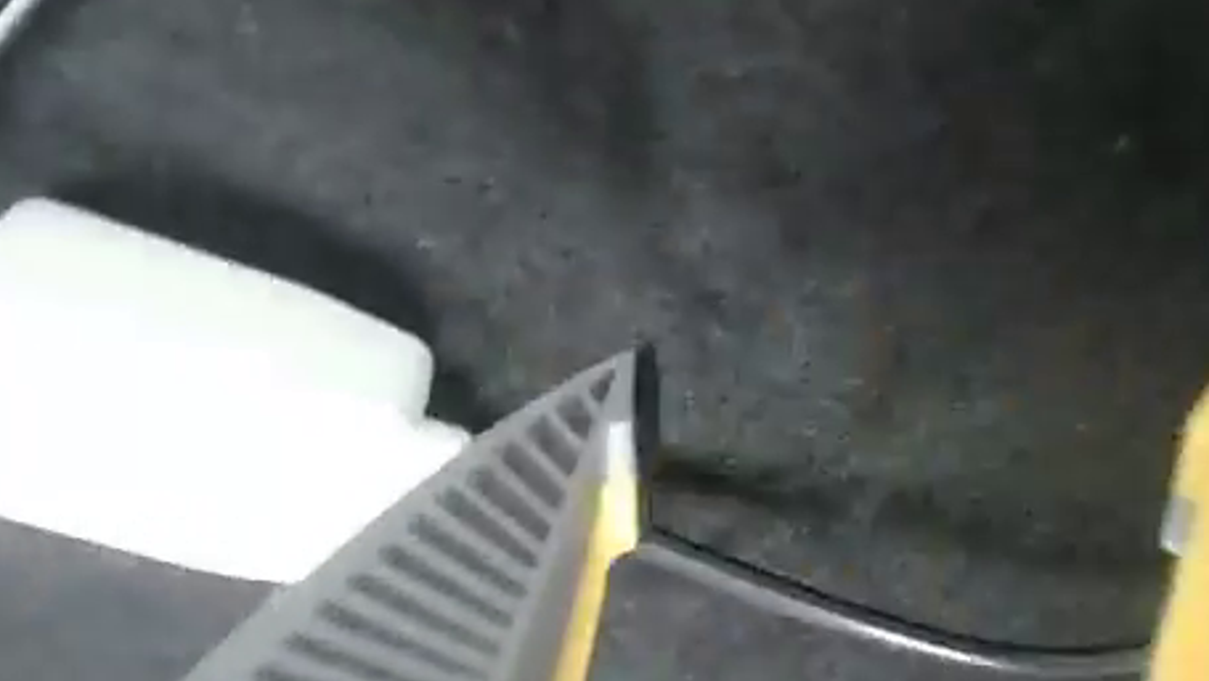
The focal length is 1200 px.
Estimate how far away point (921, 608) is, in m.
0.170
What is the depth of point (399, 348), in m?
0.145
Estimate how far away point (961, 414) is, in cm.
15.5
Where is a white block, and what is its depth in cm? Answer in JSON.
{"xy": [155, 419], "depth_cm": 13.3}
